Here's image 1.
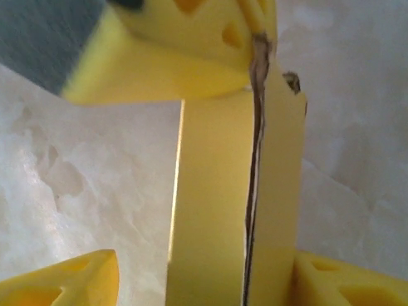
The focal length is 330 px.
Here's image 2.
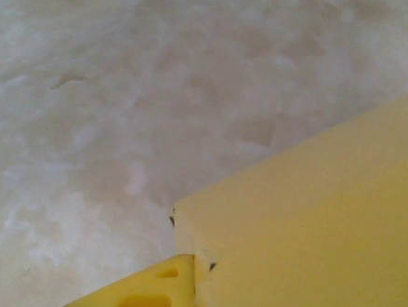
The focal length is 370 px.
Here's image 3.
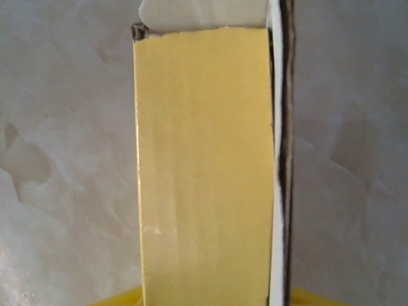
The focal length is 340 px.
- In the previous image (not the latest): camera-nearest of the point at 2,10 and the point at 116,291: The point at 116,291.
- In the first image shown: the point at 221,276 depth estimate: 77 millimetres.
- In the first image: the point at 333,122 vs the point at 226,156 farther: The point at 333,122.
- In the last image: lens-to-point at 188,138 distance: 66 millimetres.
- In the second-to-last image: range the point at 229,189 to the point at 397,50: 198 millimetres.
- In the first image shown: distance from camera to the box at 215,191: 78 millimetres.
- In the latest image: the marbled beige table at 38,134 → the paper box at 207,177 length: 167 millimetres.
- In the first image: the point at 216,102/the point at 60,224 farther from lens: The point at 60,224.
